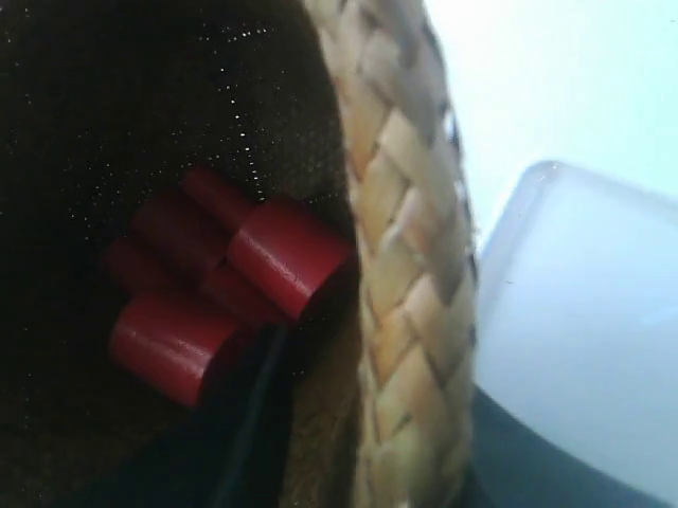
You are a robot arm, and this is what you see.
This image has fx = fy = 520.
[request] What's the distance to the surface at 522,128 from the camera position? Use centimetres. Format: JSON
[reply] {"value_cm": 43.3}
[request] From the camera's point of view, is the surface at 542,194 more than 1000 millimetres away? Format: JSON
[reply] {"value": false}
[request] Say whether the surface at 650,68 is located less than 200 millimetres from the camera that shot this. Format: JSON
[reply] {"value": false}
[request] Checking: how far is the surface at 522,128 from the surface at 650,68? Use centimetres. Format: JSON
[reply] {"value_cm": 13.0}
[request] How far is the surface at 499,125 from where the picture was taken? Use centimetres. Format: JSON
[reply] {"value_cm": 43.7}
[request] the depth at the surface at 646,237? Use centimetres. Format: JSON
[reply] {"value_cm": 37.8}
